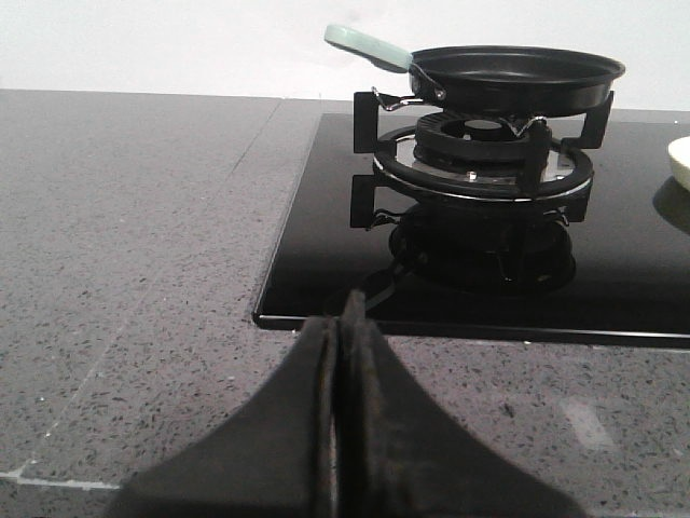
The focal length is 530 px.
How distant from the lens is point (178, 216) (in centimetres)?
35.9

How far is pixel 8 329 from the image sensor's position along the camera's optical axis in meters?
0.242

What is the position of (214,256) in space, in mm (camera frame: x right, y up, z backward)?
(-77, -12, -308)

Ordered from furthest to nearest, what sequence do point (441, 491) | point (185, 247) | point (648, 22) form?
point (648, 22) → point (185, 247) → point (441, 491)

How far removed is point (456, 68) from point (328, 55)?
254 millimetres

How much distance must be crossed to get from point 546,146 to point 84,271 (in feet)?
0.971

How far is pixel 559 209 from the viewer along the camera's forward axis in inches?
14.61

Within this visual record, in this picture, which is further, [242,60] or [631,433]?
[242,60]

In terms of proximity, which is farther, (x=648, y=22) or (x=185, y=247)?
(x=648, y=22)

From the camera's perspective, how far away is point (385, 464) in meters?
0.060

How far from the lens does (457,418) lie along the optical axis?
196mm

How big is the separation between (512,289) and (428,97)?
0.166m

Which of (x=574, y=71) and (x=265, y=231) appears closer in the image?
(x=265, y=231)

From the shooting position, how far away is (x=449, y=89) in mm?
362

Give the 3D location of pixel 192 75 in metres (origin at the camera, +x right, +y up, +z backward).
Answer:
(-0.201, 0.210, -0.697)

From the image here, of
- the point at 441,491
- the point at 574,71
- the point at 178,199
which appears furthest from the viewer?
the point at 574,71

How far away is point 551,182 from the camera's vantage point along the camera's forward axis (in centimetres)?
39.4

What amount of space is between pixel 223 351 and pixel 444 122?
0.283m

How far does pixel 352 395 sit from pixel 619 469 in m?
0.136

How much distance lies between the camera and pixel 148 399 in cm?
20.4

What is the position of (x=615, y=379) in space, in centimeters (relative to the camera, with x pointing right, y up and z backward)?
(11.1, -6.0, -22.1)

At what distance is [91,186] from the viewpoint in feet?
1.328

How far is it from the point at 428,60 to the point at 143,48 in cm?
40.6
